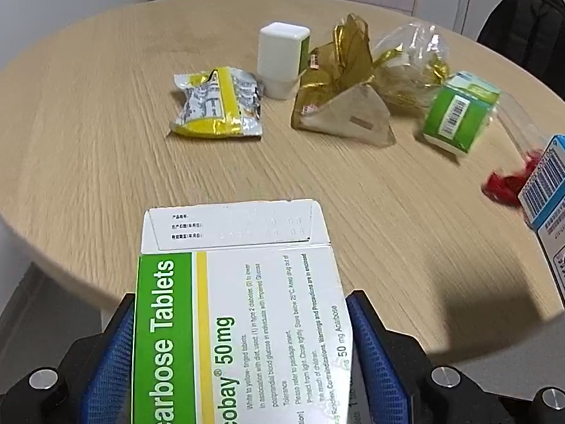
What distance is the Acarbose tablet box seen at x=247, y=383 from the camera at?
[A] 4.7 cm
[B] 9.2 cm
[B]
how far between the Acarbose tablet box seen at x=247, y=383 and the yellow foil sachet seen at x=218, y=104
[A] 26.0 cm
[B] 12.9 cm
[A]
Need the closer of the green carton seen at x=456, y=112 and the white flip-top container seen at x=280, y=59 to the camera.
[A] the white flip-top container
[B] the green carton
[B]
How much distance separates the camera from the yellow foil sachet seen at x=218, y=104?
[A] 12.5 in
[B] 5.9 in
[A]
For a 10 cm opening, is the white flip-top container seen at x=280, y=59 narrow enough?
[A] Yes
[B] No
[A]
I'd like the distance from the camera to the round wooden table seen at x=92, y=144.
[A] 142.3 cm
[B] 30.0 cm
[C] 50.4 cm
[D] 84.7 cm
[B]
